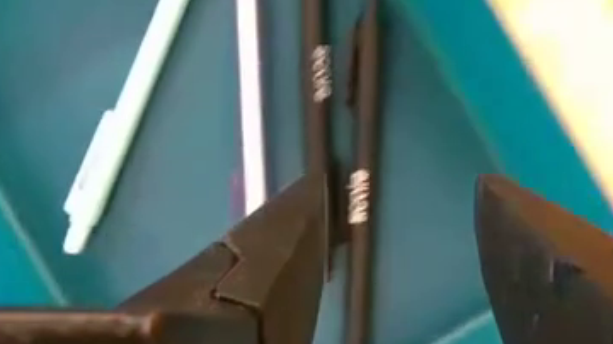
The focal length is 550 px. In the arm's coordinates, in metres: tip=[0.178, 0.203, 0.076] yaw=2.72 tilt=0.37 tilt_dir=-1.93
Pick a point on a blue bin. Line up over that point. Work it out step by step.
Blue bin: at (17, 48)
Where the gripper would land: (394, 162)
Error right in the image ≈ -0.141 m
Error up in the image ≈ 0.042 m
Image right, in the arm's axes = (cos(yaw), sin(yaw)) = (cos(2.72), sin(2.72)) = (-0.912, 0.409)
Image up, in the arm's axes = (-sin(yaw), cos(yaw)) = (-0.409, -0.912)
Move = error right × image right + error up × image up = -0.141 × (-0.912, 0.409) + 0.042 × (-0.409, -0.912) = (0.111, -0.096) m
New position = tip + move = (0.178, 0.203) + (0.111, -0.096) = (0.289, 0.107) m
Length of the move = √(0.111² + (-0.096)²) = 0.147 m
Lined up to begin with (within 0.02 m)? 0.147 ≥ 0.02, so no
